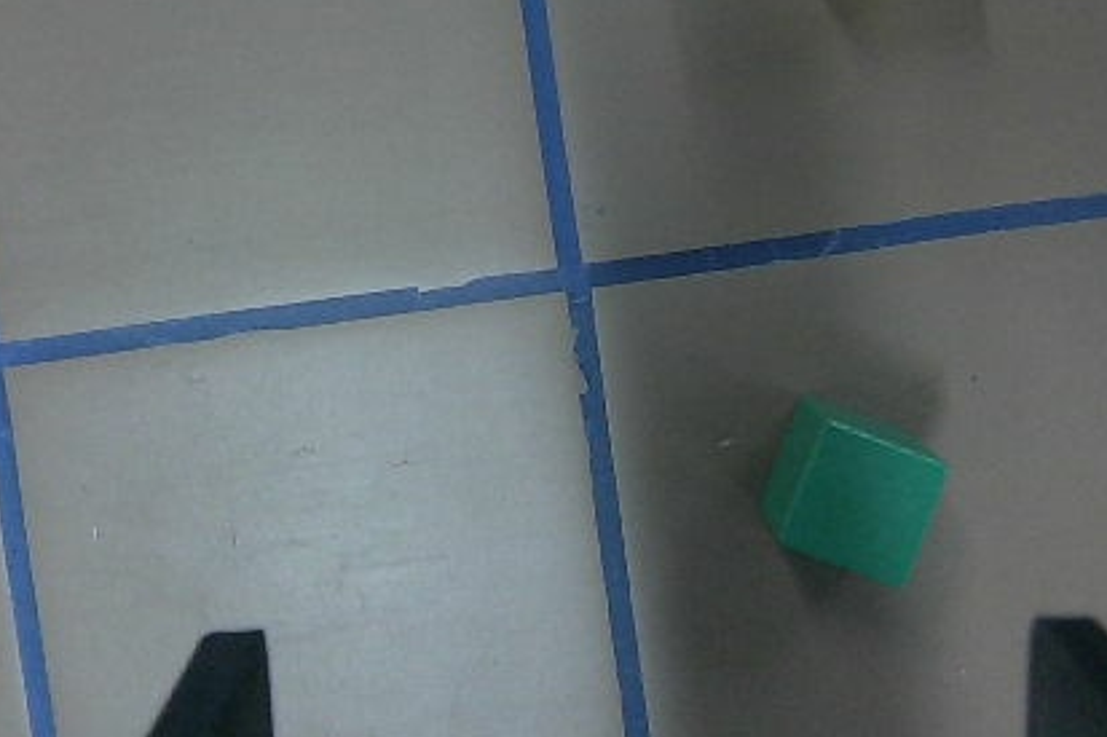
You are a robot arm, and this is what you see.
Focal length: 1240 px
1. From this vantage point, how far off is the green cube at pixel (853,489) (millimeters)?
Close to 445 millimeters.
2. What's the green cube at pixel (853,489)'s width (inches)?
Just about 2.3 inches.
